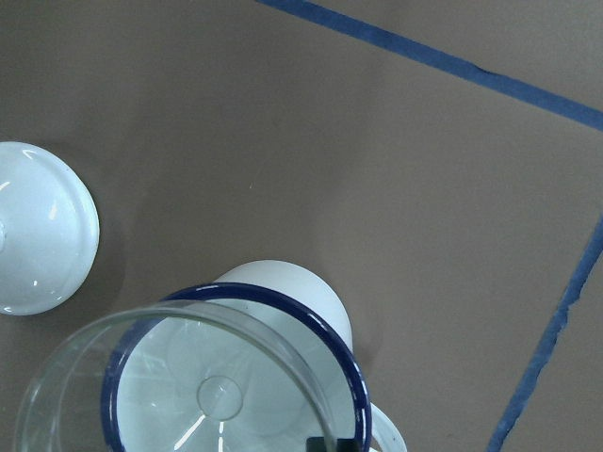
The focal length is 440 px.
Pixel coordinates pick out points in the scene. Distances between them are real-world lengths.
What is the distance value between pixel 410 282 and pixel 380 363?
53 mm

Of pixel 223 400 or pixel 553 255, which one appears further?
pixel 553 255

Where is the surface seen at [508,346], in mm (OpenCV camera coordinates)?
(120, 69, 256)

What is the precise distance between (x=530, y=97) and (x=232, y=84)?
0.554ft

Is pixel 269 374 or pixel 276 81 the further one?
pixel 276 81

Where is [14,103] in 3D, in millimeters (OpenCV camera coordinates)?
(-179, -78, 272)

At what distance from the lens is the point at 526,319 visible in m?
0.253

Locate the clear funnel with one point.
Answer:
[221,396]

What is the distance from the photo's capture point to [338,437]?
0.576 feet

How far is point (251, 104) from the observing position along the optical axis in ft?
0.845

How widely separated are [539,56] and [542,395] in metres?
0.193

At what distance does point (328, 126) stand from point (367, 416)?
0.157 meters

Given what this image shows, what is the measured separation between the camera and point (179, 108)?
0.262m

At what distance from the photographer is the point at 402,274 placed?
0.258 meters

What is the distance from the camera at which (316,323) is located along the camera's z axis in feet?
0.581

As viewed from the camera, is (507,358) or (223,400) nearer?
(223,400)

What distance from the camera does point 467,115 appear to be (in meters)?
0.246

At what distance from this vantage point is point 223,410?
0.190m
